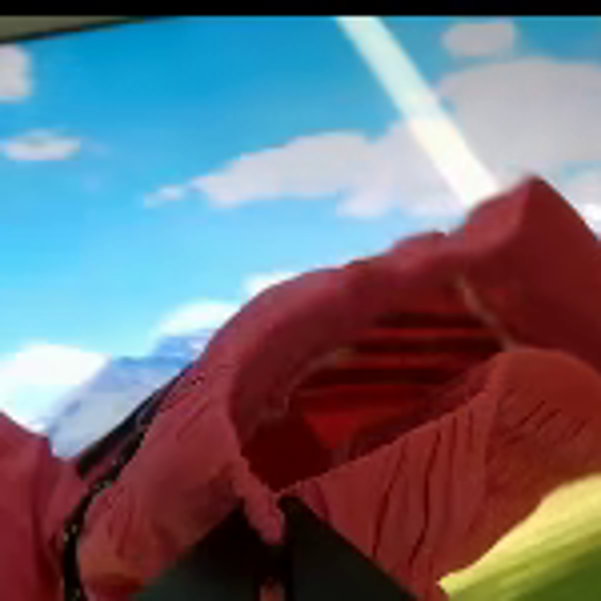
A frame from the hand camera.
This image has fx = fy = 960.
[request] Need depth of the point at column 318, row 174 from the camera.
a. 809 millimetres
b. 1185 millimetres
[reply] a. 809 millimetres
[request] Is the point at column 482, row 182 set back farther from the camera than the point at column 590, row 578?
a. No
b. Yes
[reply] b. Yes
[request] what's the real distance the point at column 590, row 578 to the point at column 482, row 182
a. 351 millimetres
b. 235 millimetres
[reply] a. 351 millimetres
